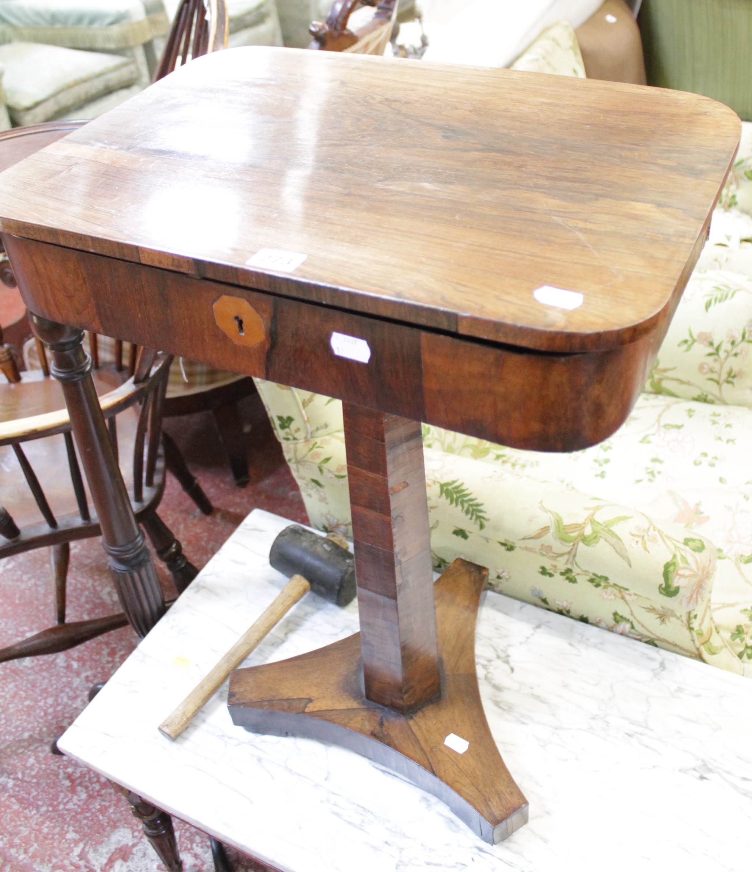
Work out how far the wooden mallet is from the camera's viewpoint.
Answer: Approximately 1.46 m.
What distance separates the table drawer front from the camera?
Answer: Approximately 0.96 m.
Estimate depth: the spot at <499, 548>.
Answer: Approximately 1.40 m.
